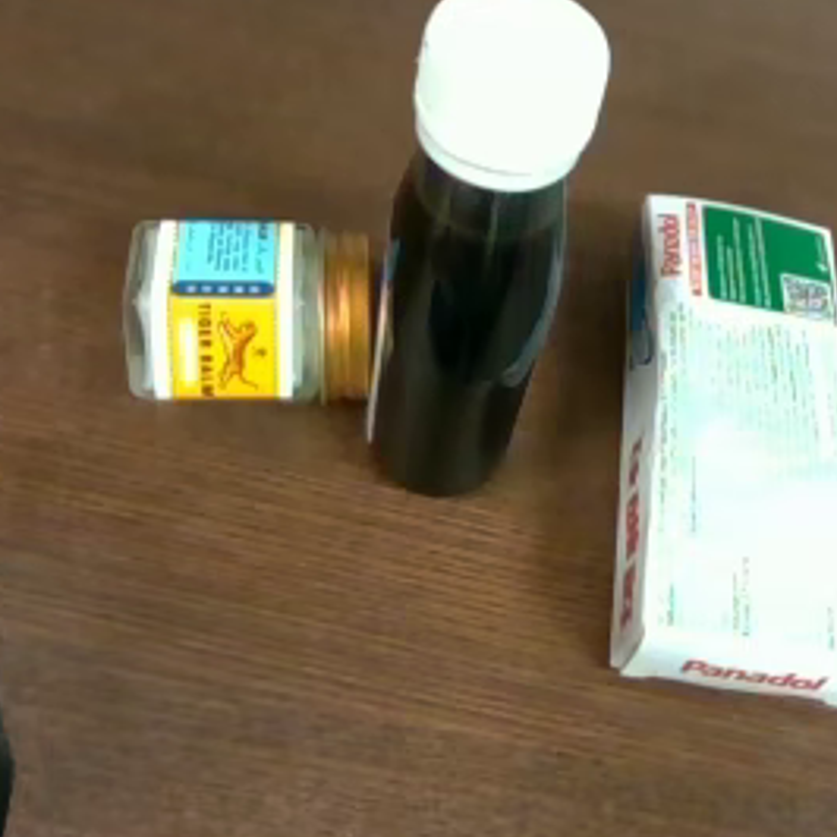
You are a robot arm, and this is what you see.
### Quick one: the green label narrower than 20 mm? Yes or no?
no

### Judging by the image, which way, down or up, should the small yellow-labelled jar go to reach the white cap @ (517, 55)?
up

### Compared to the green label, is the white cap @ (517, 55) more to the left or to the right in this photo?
left

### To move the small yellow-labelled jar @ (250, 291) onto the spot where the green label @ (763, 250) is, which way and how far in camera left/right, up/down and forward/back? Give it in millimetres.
right 118 mm; up 13 mm; forward 50 mm

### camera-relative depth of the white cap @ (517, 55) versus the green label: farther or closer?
closer

